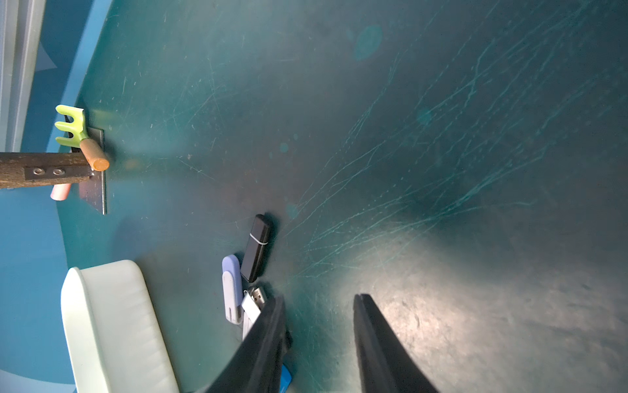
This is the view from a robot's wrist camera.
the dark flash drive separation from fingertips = 10 centimetres.
